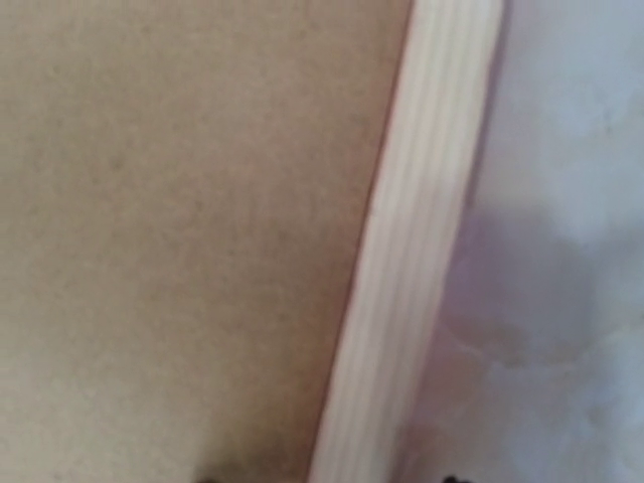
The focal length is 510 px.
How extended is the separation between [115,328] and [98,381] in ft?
0.043

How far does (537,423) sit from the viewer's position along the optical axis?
0.320 feet

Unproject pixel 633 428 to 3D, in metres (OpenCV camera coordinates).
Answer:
(0.068, 0.040, 0.096)

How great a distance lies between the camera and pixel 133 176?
3.57 inches

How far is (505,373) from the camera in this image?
9.8 centimetres

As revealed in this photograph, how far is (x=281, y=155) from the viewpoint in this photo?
0.092 m

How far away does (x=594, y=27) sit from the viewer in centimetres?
9.1

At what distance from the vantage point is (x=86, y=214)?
9.2 cm

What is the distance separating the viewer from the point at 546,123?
0.093m

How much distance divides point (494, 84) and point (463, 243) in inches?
1.22

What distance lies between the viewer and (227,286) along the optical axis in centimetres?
9.5

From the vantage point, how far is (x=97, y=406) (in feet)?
0.327

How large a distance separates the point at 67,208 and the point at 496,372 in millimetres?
90

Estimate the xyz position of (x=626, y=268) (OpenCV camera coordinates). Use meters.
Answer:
(0.062, 0.005, 0.094)

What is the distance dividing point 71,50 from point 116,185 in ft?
0.092

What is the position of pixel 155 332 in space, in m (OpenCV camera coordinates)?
(-0.032, 0.018, 0.097)

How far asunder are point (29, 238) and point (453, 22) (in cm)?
9.2
